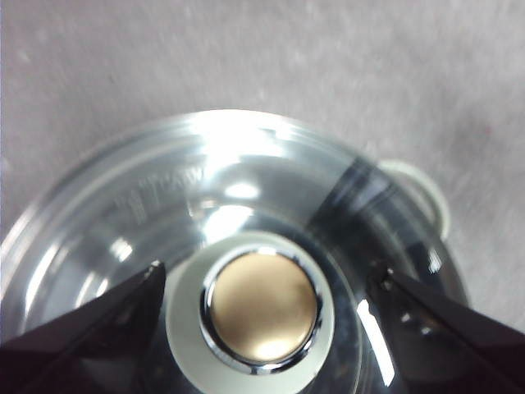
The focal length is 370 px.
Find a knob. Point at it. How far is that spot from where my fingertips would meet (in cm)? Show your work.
Where the fingertips would meet: at (268, 272), depth: about 13.3 cm
Knob: at (261, 316), depth: about 13.4 cm
Forward = object depth - fingertip depth = 13.4 - 13.3 = 0.1 cm
Right of the fingertips: about -0.3 cm
Down from the fingertips: about 1.6 cm
Total distance = sqrt(forward^2 + right^2 + down^2) = sqrt(0.1^2 + (-0.3)^2 + 1.6^2) = 1.6 cm
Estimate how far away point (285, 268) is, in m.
0.142
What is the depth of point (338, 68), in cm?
43.7
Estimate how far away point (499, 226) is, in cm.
39.1
